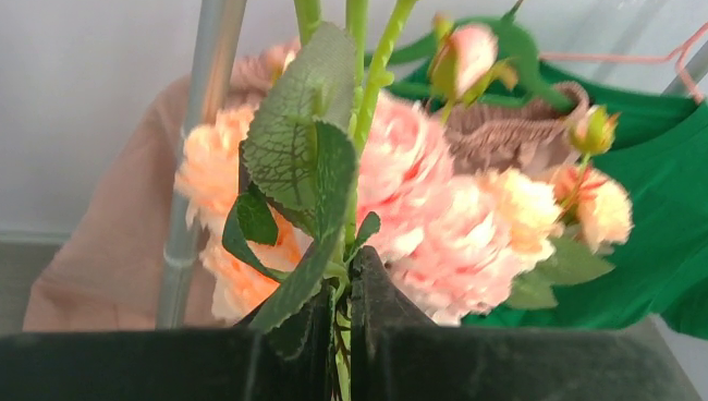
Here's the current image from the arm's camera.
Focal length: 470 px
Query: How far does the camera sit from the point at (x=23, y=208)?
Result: 564 millimetres
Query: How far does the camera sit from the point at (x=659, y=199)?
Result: 489 millimetres
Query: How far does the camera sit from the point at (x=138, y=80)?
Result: 462 millimetres
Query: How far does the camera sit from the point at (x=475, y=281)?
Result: 209 millimetres
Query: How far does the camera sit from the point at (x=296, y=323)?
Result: 83 millimetres
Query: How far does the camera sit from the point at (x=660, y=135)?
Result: 455 millimetres
